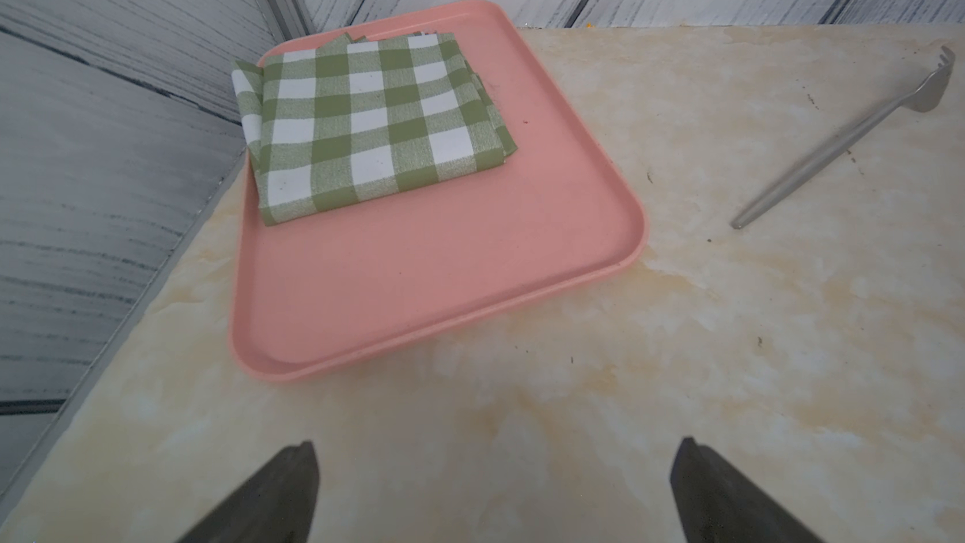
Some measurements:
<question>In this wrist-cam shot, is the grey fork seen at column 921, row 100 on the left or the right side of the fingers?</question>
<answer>Right</answer>
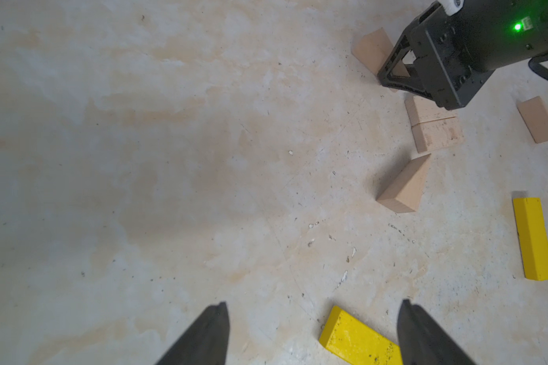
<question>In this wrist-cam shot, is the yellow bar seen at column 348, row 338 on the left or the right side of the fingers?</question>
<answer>Right</answer>
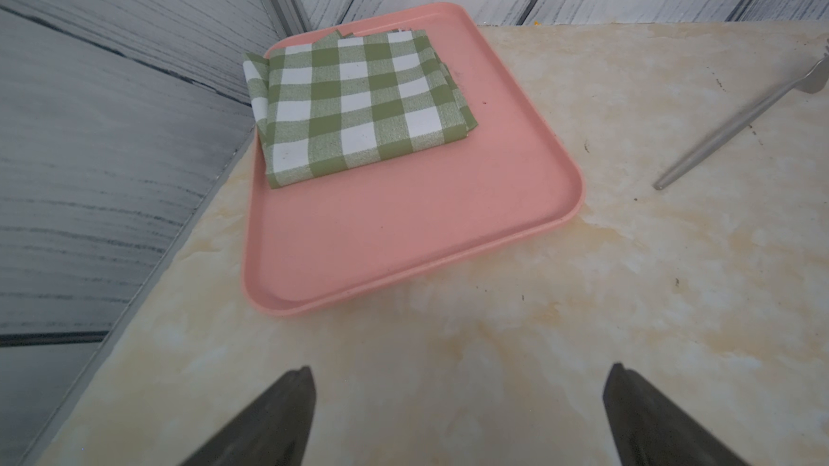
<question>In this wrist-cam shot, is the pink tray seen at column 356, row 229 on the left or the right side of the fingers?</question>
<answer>Left</answer>
